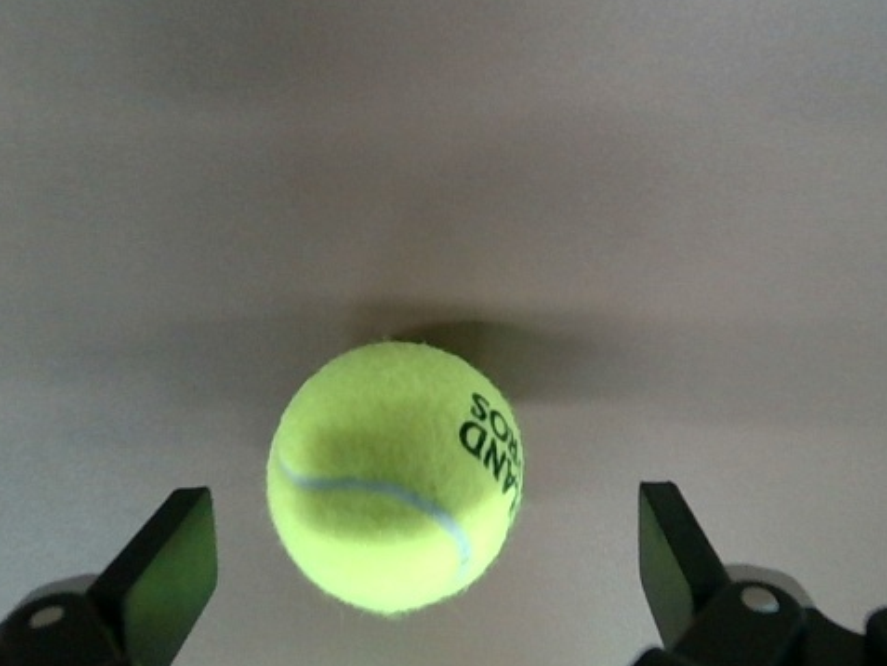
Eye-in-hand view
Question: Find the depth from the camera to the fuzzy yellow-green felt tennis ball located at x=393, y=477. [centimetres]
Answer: 15.8

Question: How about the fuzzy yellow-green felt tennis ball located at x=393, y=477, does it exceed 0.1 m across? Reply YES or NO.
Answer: NO

